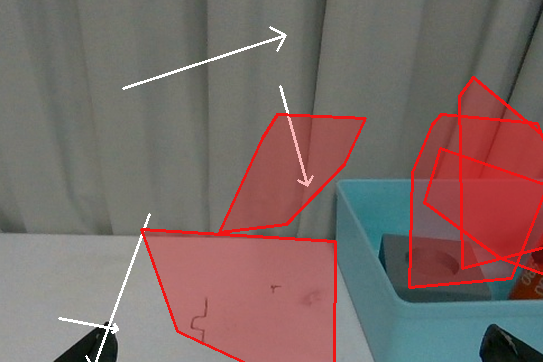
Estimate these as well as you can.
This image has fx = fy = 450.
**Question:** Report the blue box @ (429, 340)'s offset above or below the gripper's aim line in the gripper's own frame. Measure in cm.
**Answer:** 19.4 cm down

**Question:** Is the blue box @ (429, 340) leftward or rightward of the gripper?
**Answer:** right

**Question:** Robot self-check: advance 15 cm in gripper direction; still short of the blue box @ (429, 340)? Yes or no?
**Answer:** yes

